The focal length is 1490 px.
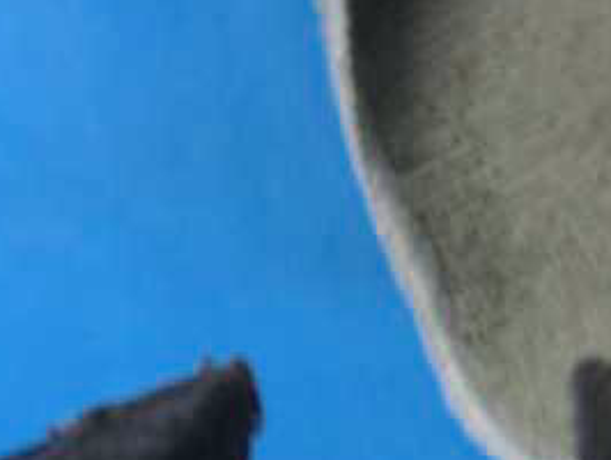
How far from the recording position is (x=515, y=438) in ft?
0.696

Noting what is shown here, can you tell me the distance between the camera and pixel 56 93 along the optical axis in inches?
9.63

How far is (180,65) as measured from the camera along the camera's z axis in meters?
0.239

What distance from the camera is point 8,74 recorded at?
9.74 inches

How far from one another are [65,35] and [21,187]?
0.083 feet

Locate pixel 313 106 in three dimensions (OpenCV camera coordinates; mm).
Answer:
(1, -19, 232)

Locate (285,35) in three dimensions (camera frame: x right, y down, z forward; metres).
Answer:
(-0.003, -0.030, 0.234)

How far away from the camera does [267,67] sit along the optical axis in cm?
23.4

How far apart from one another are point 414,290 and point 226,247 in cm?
3.3

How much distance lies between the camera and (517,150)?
0.224m

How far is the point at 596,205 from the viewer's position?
0.722 feet

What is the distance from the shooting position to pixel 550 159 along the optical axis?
22.2cm

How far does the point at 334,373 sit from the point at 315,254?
0.74 inches

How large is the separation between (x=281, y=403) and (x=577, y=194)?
56 millimetres

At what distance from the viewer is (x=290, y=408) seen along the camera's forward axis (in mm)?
231

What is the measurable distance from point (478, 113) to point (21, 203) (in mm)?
76

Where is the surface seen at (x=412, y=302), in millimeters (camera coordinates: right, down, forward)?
(16, 11, 221)

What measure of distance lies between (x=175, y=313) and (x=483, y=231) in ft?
0.167
